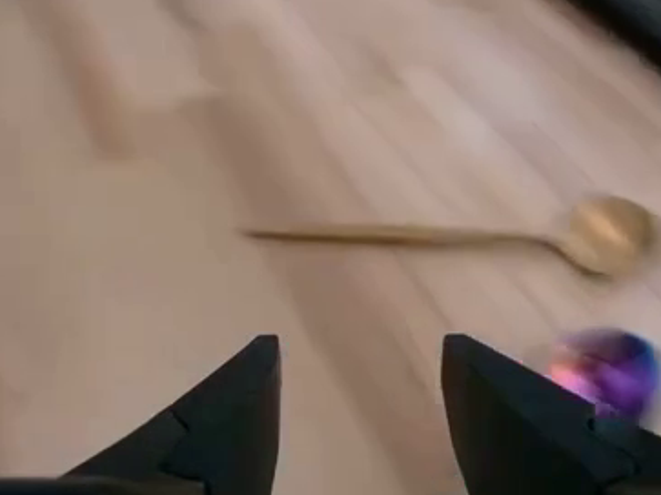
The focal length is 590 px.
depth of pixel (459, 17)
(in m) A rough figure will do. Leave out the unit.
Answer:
0.37
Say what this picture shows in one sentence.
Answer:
The picture shows a gold spoon and a shiny purple object on a wooden surface, seen past two dark gripper fingers.
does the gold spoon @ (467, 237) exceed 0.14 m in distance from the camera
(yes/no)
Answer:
Yes.
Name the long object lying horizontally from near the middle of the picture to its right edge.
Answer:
It is a gold spoon.
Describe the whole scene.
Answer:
A gold spoon with a thin handle lies on a light wooden surface, with its rounded end toward the right. Below that end is a shiny, rounded purple and pink object, partly hidden by one of the two dark gripper fingers at the bottom. Part of something black shows in the top right corner, and the picture is somewhat blurry.
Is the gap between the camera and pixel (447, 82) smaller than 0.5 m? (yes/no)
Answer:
Yes.
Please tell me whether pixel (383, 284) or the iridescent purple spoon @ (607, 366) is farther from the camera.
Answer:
pixel (383, 284)
